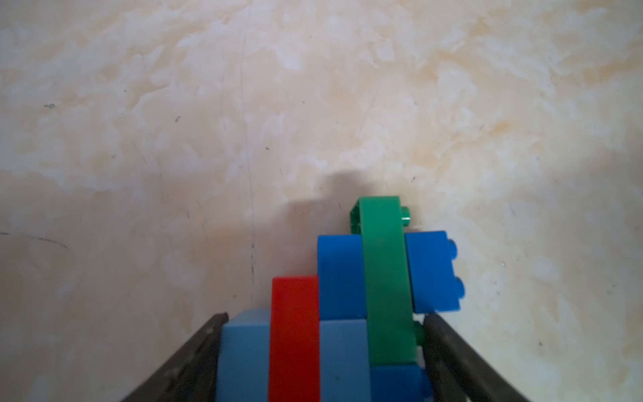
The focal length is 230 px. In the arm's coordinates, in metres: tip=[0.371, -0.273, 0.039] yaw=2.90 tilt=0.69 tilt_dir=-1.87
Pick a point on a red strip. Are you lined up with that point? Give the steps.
Red strip: pixel (294, 331)
Where the gripper would land if it went straight down: (322, 310)
Error right in the picture ≈ -0.011 m
Error up in the picture ≈ 0.003 m
Picture right, in the arm's axes = (cos(yaw), sin(yaw)) = (cos(2.90), sin(2.90)) = (-0.971, 0.239)
Picture up, in the arm's axes = (-sin(yaw), cos(yaw)) = (-0.239, -0.971)
Move = error right × picture right + error up × picture up = -0.011 × (-0.971, 0.239) + 0.003 × (-0.239, -0.971) = (0.010, -0.006) m
Goal = tip + move = (0.371, -0.273) + (0.010, -0.006) = (0.381, -0.279) m
Distance to move = √(0.010² + (-0.006)²) = 0.012 m
Lined up (within 0.02 m)? 0.012 < 0.02, so yes
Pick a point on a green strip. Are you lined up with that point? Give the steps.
Green strip: pixel (382, 271)
Where the gripper would land if it went straight down: (322, 310)
Error right in the picture ≈ 0.022 m
Error up in the picture ≈ 0.022 m
Picture right, in the arm's axes = (cos(yaw), sin(yaw)) = (cos(2.90), sin(2.90)) = (-0.971, 0.239)
Picture up, in the arm's axes = (-sin(yaw), cos(yaw)) = (-0.239, -0.971)
Move = error right × picture right + error up × picture up = 0.022 × (-0.971, 0.239) + 0.022 × (-0.239, -0.971) = (-0.027, -0.016) m
Goal = tip + move = (0.371, -0.273) + (-0.027, -0.016) = (0.344, -0.289) m
Distance to move = √((-0.027)² + (-0.016)²) = 0.031 m
Lined up (within 0.02 m)? 0.031 ≥ 0.02, so no
